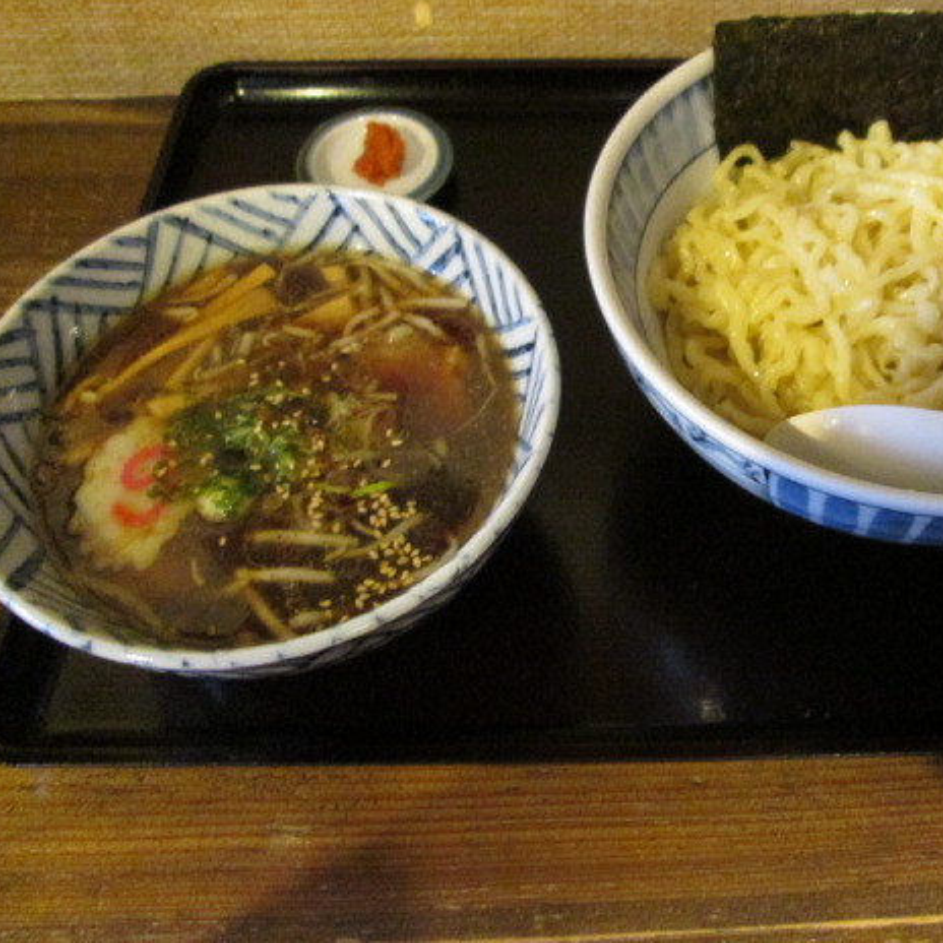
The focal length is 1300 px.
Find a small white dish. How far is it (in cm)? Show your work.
Pixel: (350, 145)
Edge pixels: (299, 151), (452, 155)
Size in the image = sqrt((452 - 299)^2 + (155 - 151)^2) = 153 px
True size ≈ 5.7 cm
Distance from the camera = focal length * true size / size in the image = 1300 * 5.7 / 153 = 48.4 cm
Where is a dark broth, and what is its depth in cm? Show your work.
Pixel: (275, 448)
Edge pixels: (51, 533), (503, 362)
Size in the image = sqrt((503 - 51)^2 + (533 - 362)^2) = 483 px
True size ≈ 14.1 cm
Distance from the camera = focal length * true size / size in the image = 1300 * 14.1 / 483 = 38.0 cm
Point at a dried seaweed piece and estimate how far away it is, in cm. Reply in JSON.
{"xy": [852, 76], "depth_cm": 42.3}
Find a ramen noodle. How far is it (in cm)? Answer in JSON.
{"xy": [901, 285], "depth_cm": 40.3}
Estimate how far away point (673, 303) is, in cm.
40.8
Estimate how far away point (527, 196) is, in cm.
48.6
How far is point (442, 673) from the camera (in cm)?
37.0
